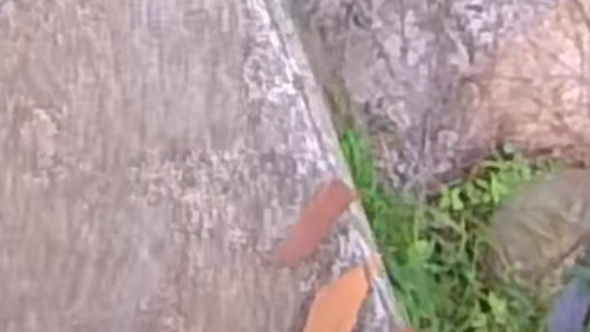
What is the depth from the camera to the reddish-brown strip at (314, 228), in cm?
68.1
